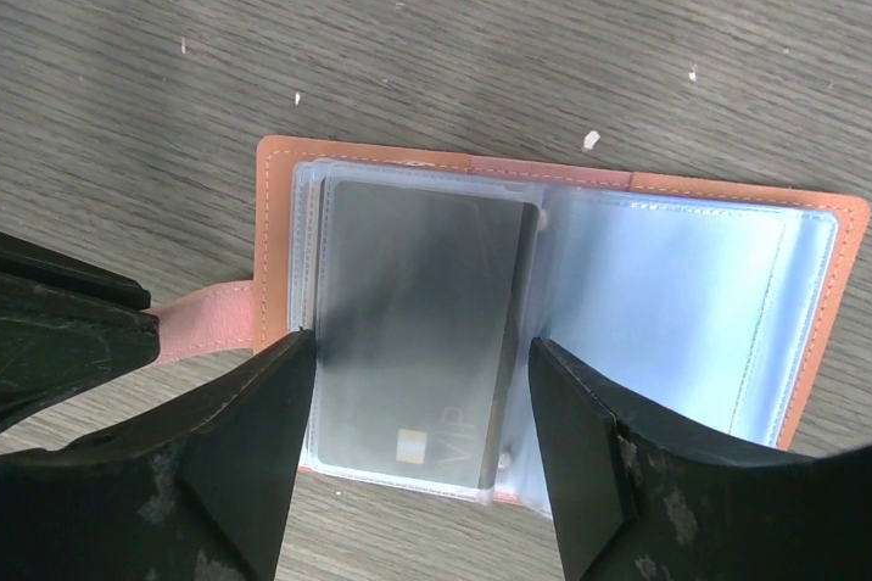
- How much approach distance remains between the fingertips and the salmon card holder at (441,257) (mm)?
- 16 millimetres
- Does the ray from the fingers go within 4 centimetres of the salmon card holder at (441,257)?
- Yes
